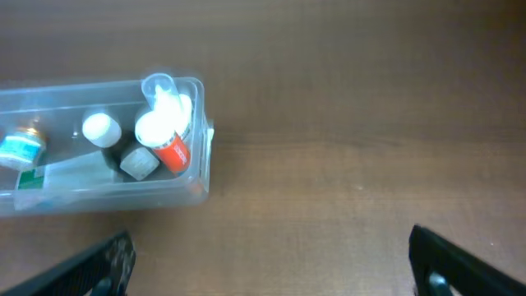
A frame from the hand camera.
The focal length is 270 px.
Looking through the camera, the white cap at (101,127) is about 10.3 in away.
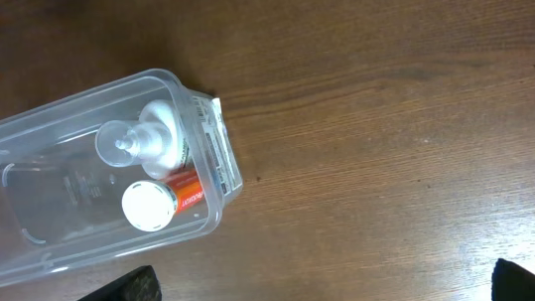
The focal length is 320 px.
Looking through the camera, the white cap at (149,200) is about 8.2 in away.
